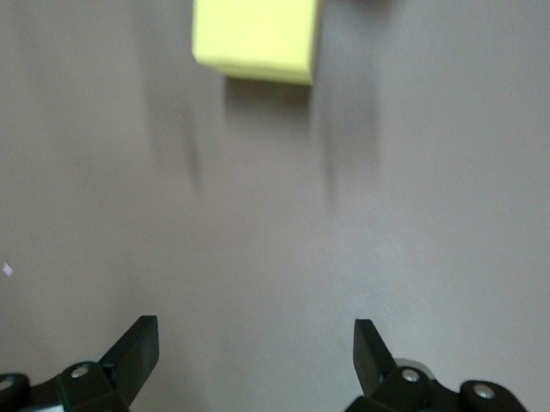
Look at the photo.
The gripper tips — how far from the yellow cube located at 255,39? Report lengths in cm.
14.6
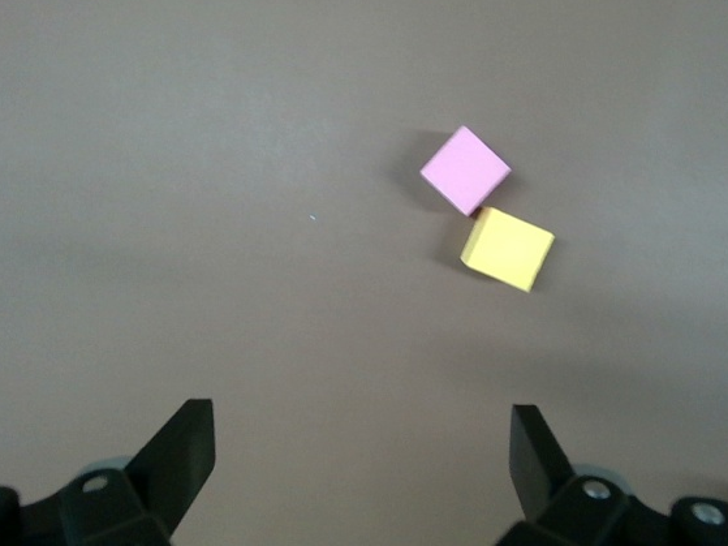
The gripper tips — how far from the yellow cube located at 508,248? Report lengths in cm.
33.8
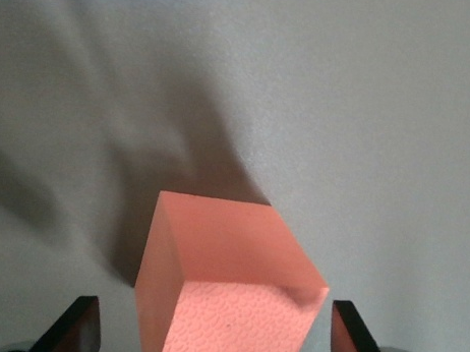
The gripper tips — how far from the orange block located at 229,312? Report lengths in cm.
2.6
